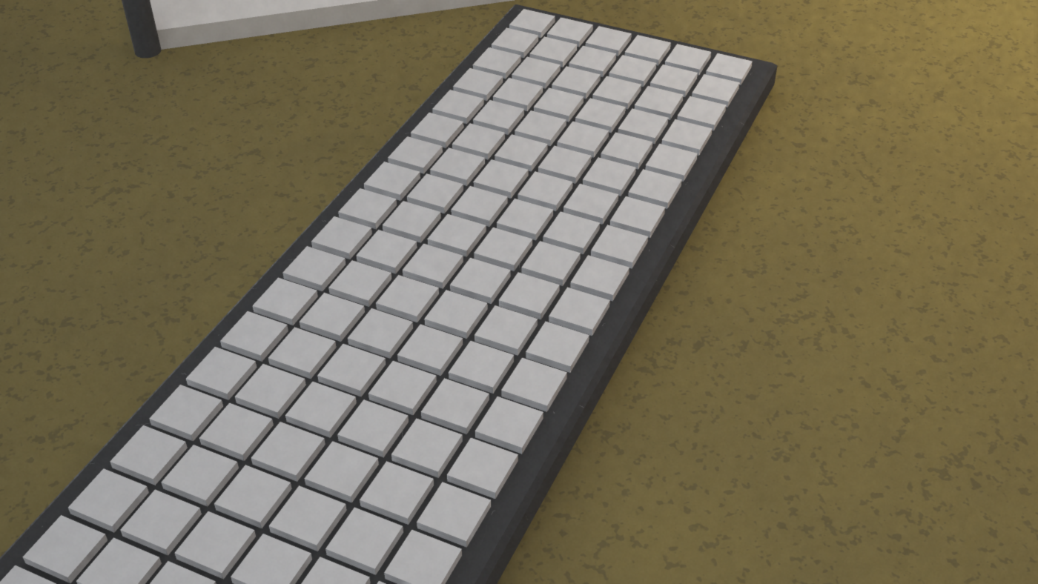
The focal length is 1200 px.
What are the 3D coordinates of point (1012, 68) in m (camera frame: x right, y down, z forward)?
(0.229, -0.104, 0.558)

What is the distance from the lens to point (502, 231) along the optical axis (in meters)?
0.444

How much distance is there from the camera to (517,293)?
419 millimetres

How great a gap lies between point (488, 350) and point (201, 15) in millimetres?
273

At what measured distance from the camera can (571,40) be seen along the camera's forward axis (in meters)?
0.545

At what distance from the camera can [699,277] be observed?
0.450 meters

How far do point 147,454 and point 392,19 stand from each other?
0.970 ft

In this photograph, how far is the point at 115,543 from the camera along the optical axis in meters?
0.341

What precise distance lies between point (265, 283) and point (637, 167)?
6.02 inches

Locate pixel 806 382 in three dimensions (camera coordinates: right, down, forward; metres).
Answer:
(0.098, 0.031, 0.410)

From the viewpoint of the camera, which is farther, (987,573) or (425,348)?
(425,348)

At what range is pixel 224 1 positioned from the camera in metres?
0.585

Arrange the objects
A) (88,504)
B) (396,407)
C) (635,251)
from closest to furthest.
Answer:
1. (88,504)
2. (396,407)
3. (635,251)

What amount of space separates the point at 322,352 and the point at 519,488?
0.278 feet

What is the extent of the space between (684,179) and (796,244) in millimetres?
50

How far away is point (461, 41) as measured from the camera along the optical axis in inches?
22.68

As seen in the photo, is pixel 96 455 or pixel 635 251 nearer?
pixel 96 455

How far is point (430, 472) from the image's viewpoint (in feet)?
1.189

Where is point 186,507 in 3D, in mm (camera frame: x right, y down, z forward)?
(-97, 63, 351)

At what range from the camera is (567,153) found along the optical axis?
1.576 feet

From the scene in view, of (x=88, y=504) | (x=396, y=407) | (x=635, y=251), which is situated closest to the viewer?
(x=88, y=504)

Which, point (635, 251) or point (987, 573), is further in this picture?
point (635, 251)

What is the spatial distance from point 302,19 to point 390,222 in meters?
0.179
